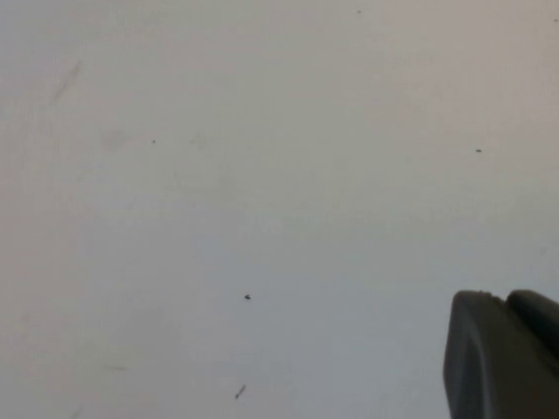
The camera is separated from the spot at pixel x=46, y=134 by 421 millimetres.
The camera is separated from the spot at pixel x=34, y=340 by 302 millimetres.
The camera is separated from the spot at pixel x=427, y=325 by 290 millimetres.
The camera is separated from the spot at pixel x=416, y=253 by 322 millimetres.
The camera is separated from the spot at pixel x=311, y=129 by 407 millimetres.
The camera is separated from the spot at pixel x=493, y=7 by 520 millimetres.
